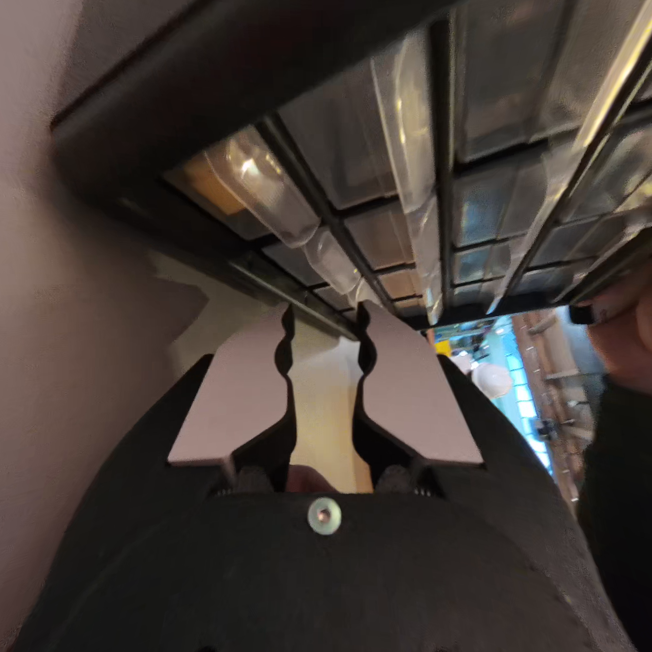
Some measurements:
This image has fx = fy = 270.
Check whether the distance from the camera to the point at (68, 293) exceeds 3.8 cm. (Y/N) Y
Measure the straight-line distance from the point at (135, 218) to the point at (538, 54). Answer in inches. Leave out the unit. 4.7
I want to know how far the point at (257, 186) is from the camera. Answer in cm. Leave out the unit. 8.6
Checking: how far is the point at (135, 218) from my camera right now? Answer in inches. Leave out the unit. 3.5
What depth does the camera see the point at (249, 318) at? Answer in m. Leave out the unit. 0.157
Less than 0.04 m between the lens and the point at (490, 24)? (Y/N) N
